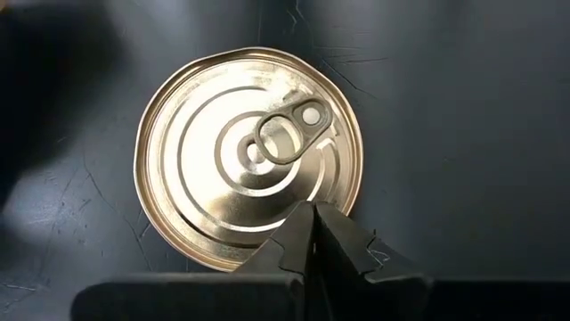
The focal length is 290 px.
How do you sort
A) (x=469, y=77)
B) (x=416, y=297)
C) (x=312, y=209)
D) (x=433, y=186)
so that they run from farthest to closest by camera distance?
(x=469, y=77) > (x=433, y=186) > (x=312, y=209) > (x=416, y=297)

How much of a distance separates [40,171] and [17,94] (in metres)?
0.089

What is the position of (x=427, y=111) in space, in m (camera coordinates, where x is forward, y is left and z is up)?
(0.162, -0.079, 0.029)

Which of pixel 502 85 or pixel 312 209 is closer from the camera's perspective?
pixel 312 209

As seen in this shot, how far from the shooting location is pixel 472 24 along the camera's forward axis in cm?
18.1

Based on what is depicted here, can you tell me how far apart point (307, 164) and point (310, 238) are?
0.049 metres

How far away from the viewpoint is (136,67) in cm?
22.1

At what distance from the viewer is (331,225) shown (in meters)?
0.084

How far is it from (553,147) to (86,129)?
11.12 inches

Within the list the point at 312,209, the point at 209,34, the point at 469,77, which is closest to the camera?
the point at 312,209

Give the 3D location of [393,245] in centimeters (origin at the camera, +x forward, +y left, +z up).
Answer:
(13.7, -5.0, -3.9)

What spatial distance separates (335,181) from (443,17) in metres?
0.148

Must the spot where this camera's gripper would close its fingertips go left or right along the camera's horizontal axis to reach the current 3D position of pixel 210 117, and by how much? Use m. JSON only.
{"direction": "left", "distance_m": 0.044}

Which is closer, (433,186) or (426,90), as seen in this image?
(433,186)

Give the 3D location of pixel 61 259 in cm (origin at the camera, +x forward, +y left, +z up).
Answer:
(16.6, 13.1, -5.6)

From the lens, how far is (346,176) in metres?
0.123

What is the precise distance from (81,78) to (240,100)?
7.00 inches

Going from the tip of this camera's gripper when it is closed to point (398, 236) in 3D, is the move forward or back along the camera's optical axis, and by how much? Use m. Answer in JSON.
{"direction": "forward", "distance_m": 0.029}

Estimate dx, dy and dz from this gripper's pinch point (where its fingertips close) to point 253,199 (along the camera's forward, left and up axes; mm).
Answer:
(8, 24, 4)

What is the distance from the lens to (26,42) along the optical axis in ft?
0.858

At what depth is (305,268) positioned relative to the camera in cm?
6.1

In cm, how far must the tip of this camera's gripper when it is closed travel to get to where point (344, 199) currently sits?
1.8

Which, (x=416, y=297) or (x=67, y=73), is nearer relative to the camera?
(x=416, y=297)

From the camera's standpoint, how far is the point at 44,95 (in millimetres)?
227

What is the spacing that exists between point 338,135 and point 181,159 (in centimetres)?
6.8

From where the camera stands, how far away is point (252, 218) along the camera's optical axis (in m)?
0.115

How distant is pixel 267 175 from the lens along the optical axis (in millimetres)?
119
